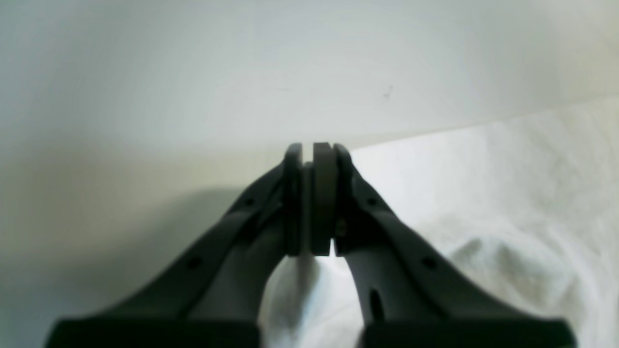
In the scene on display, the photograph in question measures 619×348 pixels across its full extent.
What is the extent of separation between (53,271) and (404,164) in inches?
9.53

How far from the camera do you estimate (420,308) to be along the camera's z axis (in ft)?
0.176

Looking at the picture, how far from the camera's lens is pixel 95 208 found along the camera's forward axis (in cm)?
17.8

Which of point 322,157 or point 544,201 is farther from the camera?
point 544,201

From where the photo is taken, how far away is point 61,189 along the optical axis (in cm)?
18.3

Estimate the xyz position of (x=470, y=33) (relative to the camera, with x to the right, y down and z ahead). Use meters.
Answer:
(0.116, -0.108, 0.195)

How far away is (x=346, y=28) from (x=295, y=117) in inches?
3.21

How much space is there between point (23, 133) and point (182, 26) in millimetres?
146

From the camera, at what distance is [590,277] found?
0.158 meters

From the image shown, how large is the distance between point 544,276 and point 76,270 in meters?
0.296

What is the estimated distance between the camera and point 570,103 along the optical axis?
0.606ft

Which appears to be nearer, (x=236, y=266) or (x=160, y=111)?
(x=236, y=266)

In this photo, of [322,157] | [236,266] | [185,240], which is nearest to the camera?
[236,266]

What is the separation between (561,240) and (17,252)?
0.359m

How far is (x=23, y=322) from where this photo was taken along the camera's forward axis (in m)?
0.163

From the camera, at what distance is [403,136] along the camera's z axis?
17.9 centimetres

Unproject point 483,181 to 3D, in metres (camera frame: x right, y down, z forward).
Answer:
(0.112, 0.003, 0.173)

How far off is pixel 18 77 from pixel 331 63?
25.4cm

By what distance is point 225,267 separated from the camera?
0.061 meters

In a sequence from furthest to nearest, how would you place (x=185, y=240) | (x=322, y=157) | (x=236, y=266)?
(x=185, y=240) > (x=322, y=157) > (x=236, y=266)

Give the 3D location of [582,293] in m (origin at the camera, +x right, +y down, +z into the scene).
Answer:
(0.162, 0.071, 0.155)

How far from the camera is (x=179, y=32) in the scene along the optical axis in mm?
206
